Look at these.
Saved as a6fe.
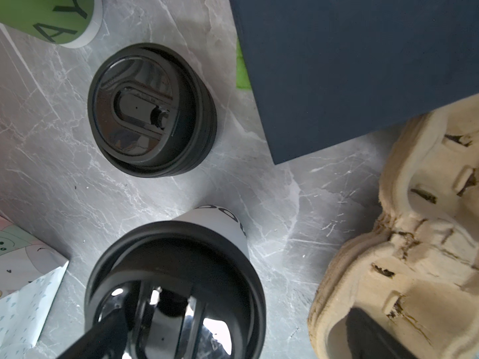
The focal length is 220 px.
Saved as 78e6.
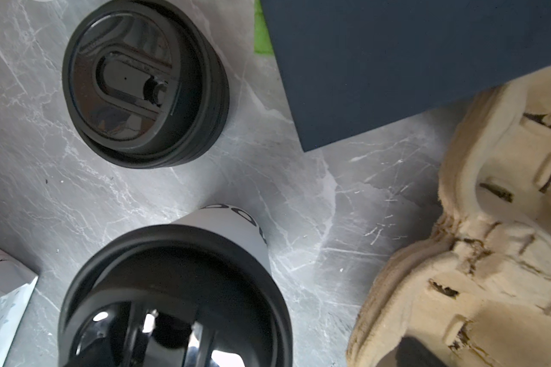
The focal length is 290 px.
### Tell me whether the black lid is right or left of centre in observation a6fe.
Left.

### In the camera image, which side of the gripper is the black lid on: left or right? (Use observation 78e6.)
Left.

